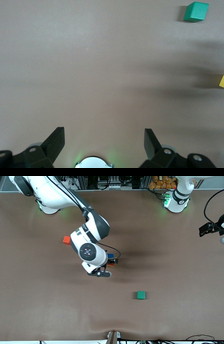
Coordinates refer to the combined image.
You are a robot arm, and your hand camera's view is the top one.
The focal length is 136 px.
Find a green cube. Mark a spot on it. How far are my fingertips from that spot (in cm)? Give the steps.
Where the fingertips would meet: at (104, 136), depth ~ 16.4 cm
Green cube: at (195, 11), depth ~ 44.5 cm
Ahead = object depth - fingertip depth = 44.5 - 16.4 = 28.1 cm
Right of the fingertips ~ 28.5 cm
Down from the fingertips ~ -30.7 cm
Straight-line distance = sqrt(ahead**2 + right**2 + down**2) = sqrt(28.1**2 + 28.5**2 + (-30.7)**2) = 50.4 cm
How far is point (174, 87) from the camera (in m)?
0.570
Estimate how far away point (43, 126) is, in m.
0.645
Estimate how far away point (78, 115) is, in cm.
62.2
